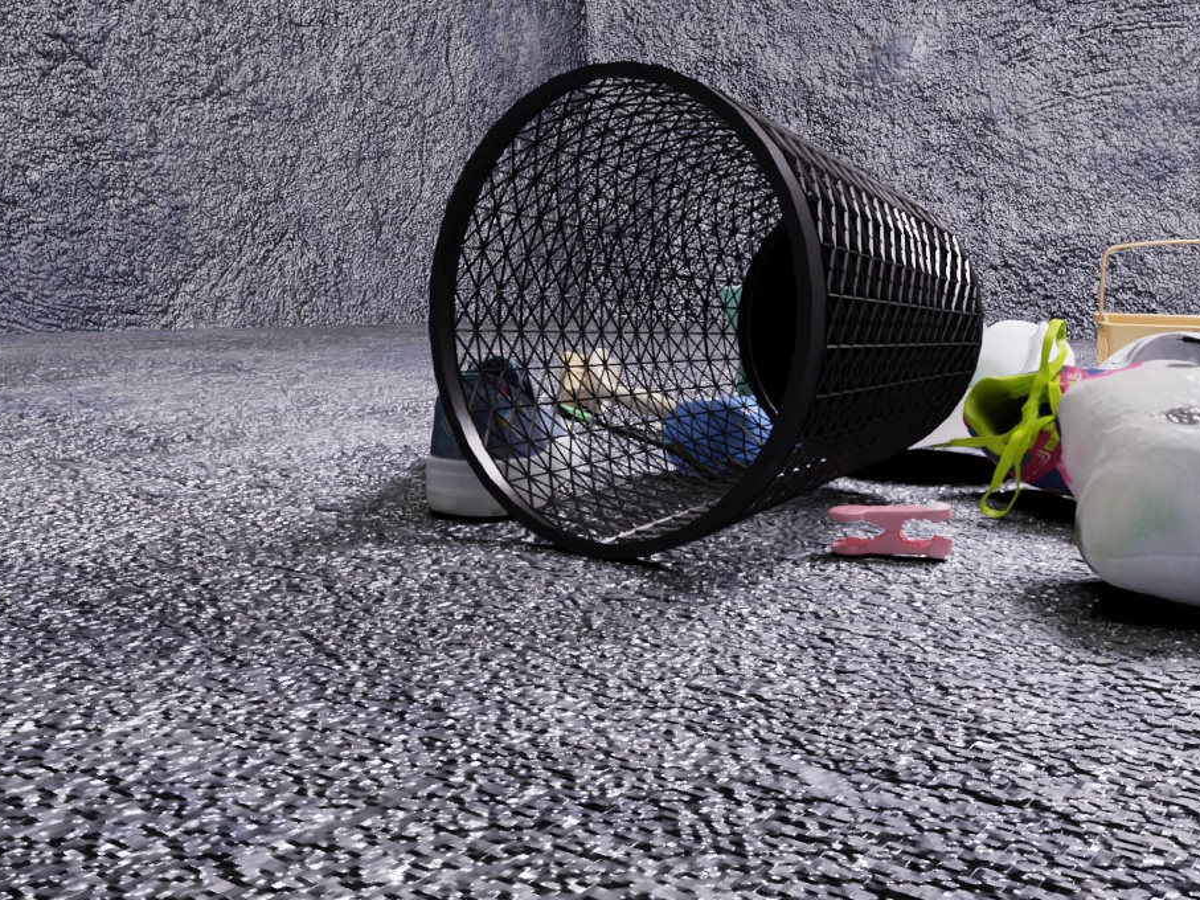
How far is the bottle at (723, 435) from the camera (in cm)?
80.9
